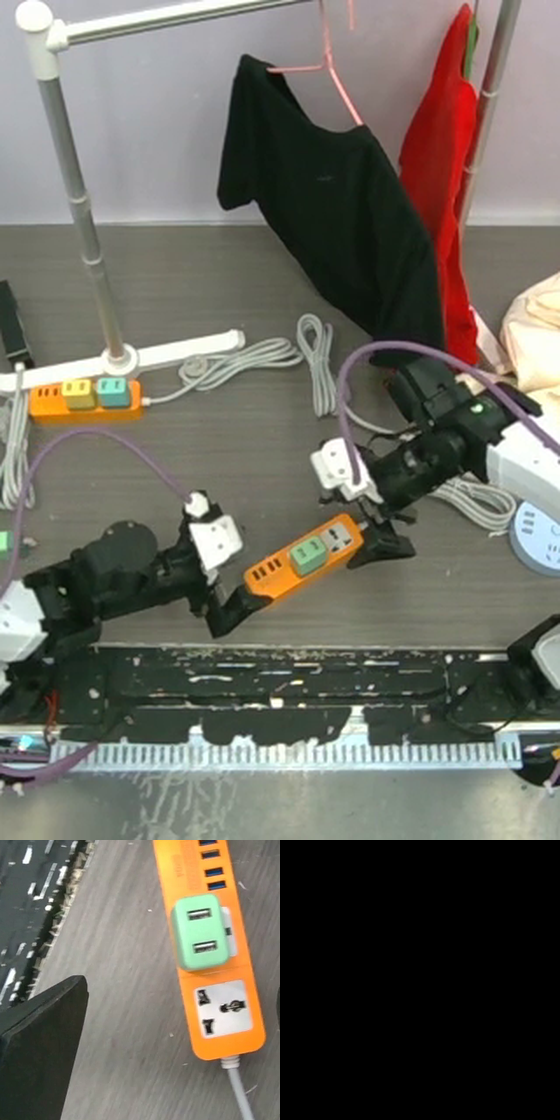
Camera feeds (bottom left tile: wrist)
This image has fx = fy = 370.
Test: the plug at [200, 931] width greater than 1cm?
Yes

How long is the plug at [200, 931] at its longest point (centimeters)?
3.9cm

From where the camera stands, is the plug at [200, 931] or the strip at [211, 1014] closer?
The plug

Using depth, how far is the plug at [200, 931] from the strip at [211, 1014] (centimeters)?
6.8cm

